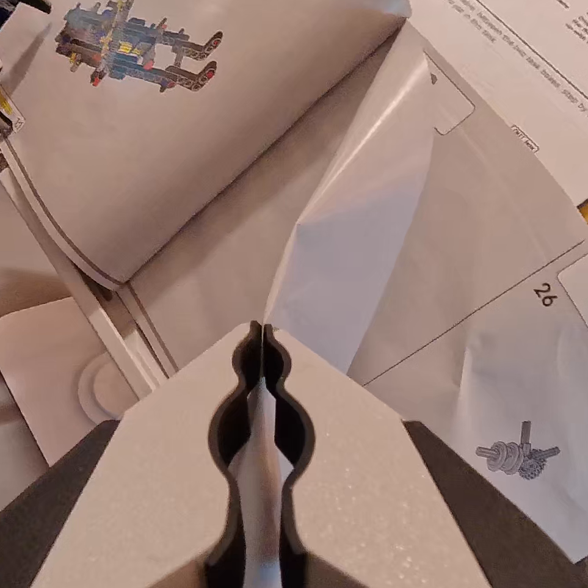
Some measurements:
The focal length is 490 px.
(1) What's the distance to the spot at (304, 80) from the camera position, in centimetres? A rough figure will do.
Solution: Roughly 25 cm.
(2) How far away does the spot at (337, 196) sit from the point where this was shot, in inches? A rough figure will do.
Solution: The depth is 6 in.
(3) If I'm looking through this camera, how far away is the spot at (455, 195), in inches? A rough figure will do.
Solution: It's roughly 9 in from the lens.
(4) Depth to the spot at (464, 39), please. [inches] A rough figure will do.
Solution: 10 in.
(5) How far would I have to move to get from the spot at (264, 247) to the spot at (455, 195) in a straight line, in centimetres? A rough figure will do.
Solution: They're about 9 cm apart.
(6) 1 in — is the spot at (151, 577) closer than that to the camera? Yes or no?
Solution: no
